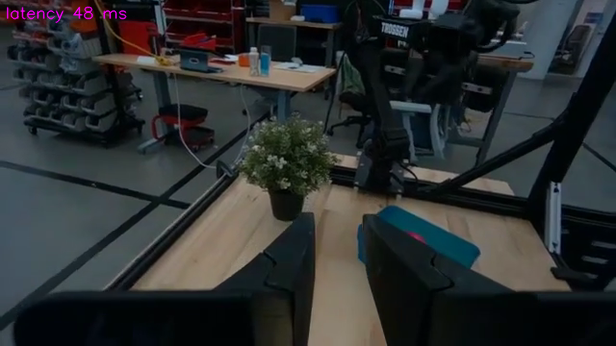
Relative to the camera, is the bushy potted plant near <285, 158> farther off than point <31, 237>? No
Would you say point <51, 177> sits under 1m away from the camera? No
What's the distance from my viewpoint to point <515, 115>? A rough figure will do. 4.3m
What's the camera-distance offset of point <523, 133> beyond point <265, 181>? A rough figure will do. 3.1m
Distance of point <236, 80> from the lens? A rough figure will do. 2.3m
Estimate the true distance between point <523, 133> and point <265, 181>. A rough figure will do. 4.1m
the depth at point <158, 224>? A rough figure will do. 2.0m
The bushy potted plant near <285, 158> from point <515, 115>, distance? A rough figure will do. 4.8m
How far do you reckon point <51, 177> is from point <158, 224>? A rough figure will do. 1.2m
